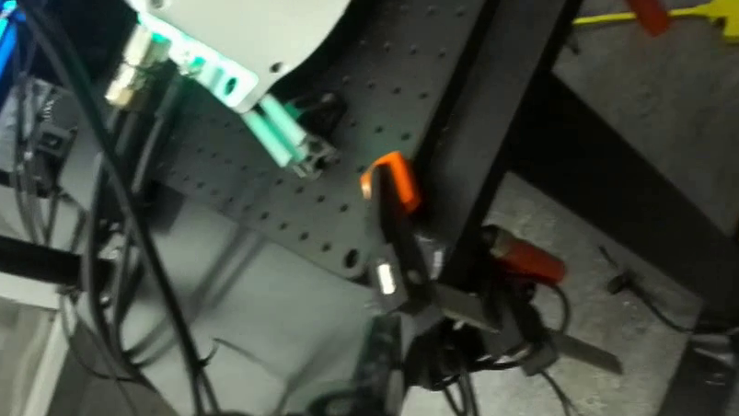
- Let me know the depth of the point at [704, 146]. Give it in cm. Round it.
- 103 centimetres.
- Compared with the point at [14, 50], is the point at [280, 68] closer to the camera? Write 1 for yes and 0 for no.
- 1
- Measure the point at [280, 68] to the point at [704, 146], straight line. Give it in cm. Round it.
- 83 centimetres.
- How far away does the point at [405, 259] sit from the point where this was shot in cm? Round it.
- 31 centimetres.
